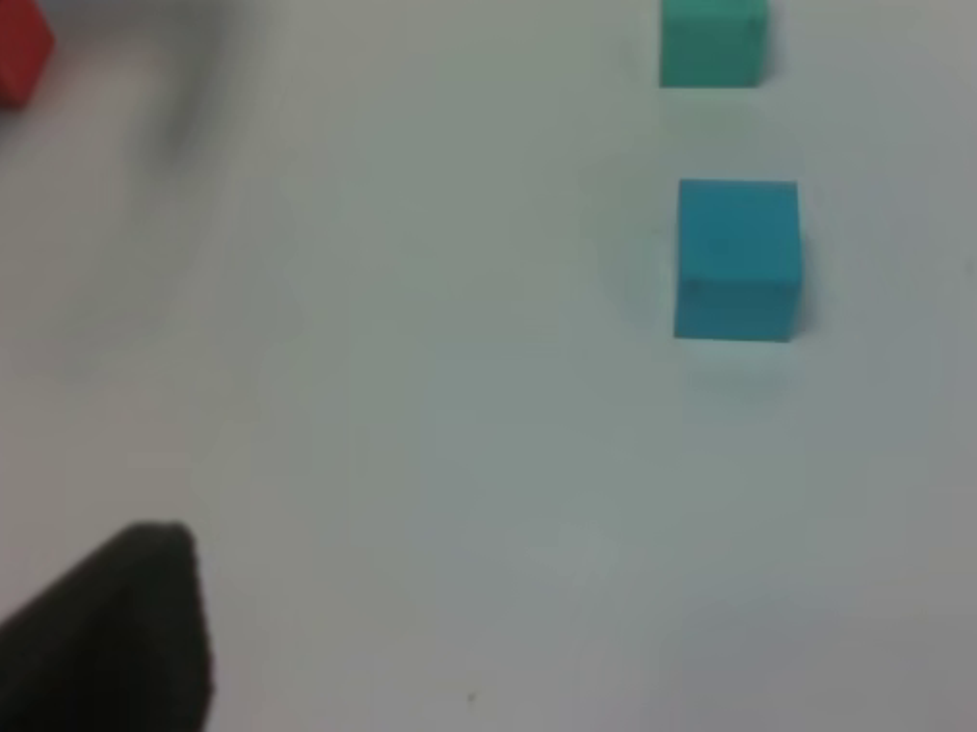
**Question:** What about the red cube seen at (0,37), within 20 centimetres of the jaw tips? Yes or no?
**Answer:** No

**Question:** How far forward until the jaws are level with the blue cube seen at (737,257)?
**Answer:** 25.0 centimetres

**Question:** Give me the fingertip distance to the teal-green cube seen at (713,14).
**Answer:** 35.2 centimetres

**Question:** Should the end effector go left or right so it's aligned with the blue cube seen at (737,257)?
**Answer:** Right

